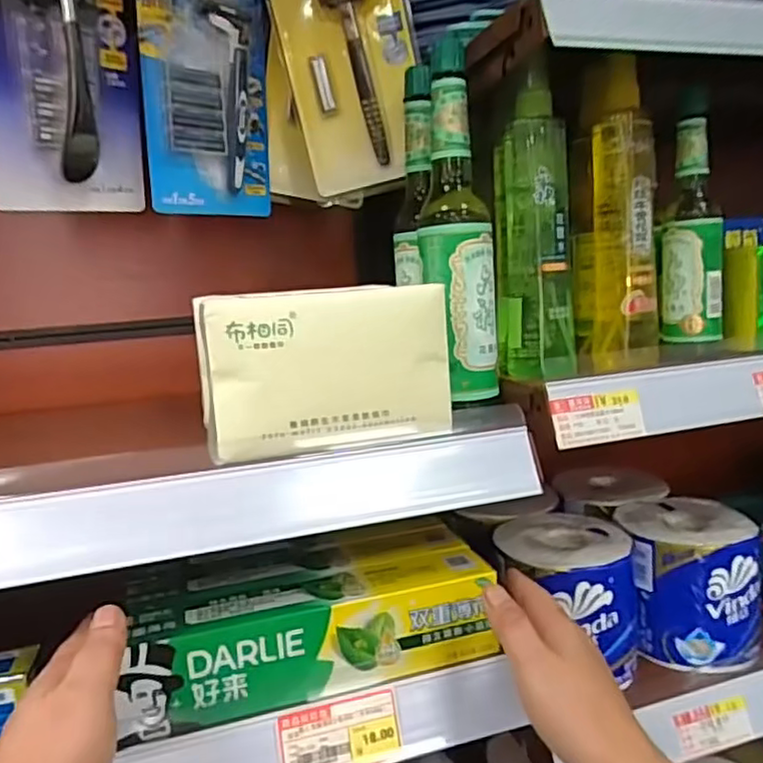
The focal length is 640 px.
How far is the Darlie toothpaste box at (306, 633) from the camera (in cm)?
39.9
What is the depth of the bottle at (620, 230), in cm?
46.5
